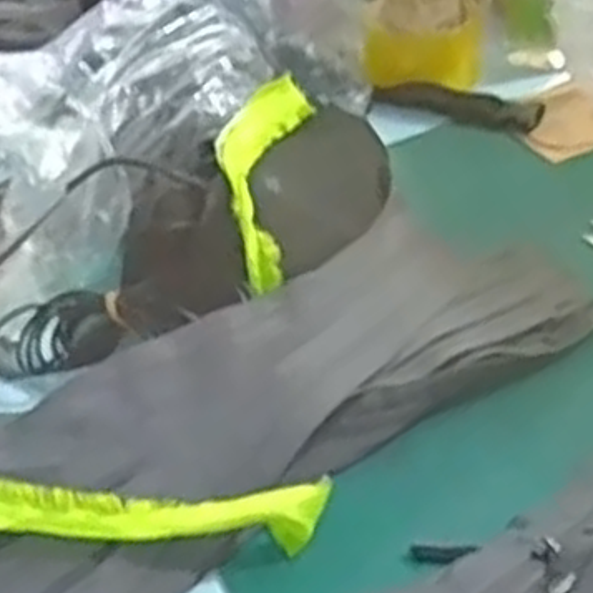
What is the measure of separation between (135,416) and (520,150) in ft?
1.285

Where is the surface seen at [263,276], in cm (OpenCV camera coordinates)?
(-1.9, -1.1, 64.0)

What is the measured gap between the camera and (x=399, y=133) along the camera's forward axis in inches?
34.31

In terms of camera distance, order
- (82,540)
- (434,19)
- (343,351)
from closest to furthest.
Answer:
(82,540) < (343,351) < (434,19)

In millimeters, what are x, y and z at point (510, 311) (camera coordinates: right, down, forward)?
(126, 9, 661)

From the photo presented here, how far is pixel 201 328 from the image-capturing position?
1.987ft

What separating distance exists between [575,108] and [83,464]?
20.22 inches

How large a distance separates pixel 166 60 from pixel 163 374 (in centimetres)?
31.4

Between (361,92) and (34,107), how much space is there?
289 millimetres

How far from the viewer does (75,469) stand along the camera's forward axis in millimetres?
560

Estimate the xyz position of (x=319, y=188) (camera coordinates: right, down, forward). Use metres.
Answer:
(0.014, -0.066, 0.695)

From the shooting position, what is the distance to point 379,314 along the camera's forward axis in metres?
0.627

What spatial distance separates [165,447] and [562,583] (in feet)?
0.699

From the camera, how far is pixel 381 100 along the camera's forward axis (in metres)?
0.904

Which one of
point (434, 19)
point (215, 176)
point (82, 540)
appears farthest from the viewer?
point (434, 19)

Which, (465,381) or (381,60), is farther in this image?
(381,60)

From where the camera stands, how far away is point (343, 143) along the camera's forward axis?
748mm

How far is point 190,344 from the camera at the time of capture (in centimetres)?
60.0

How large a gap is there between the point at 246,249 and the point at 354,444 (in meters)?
0.133

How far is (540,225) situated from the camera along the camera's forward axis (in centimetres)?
76.0

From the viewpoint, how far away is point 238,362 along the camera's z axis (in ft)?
1.941

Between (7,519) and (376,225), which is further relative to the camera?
(376,225)

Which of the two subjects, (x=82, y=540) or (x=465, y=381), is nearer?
(x=82, y=540)
